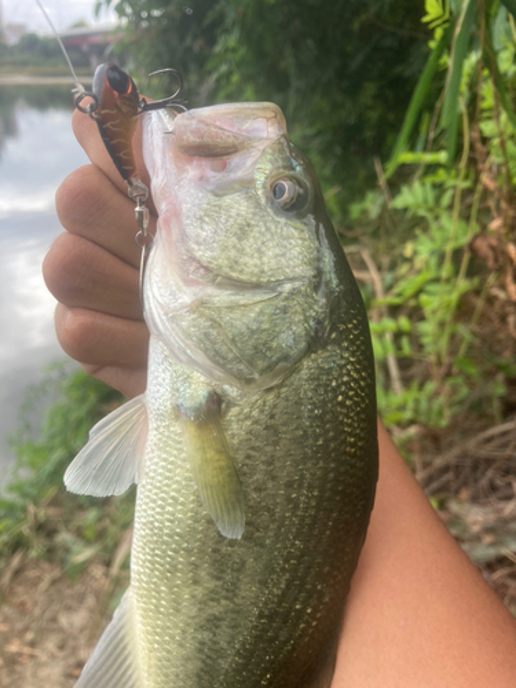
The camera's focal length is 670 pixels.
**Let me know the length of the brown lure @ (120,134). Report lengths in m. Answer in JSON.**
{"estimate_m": 0.07}

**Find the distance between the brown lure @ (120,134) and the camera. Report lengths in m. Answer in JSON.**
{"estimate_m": 0.20}

